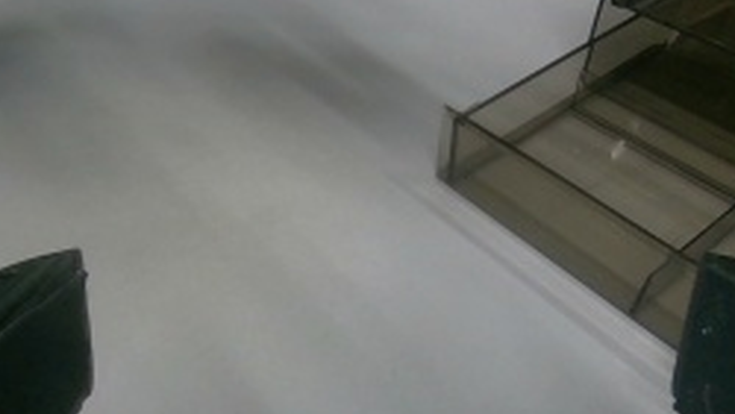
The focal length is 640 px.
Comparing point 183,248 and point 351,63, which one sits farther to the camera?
point 351,63

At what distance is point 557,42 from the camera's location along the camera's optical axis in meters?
0.30

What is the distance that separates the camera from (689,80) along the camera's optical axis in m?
0.27

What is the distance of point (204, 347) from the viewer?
17.5cm

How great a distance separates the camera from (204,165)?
0.761 ft

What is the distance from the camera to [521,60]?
0.936ft

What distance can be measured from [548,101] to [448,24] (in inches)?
3.31

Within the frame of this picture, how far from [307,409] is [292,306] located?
0.111 ft

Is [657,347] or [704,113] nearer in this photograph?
[657,347]

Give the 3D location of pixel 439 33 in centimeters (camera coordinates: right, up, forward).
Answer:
(3.2, 7.9, 30.1)

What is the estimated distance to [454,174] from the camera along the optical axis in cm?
22.1

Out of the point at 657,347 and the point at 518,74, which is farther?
the point at 518,74

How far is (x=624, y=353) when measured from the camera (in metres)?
0.18

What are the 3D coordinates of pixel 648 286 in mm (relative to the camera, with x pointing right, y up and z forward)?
(74, -21, 175)

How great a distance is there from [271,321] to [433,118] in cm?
11.2

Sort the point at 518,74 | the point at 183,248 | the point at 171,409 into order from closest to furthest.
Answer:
the point at 171,409 → the point at 183,248 → the point at 518,74

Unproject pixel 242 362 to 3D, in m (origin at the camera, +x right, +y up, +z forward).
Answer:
(-0.034, -0.043, 0.172)

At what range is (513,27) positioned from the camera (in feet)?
1.00

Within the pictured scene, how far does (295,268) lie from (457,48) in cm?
14.5

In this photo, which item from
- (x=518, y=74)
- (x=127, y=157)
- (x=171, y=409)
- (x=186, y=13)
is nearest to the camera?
(x=171, y=409)

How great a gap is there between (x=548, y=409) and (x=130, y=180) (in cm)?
15.7

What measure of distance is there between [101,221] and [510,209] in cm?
13.5

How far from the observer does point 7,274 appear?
0.08 m
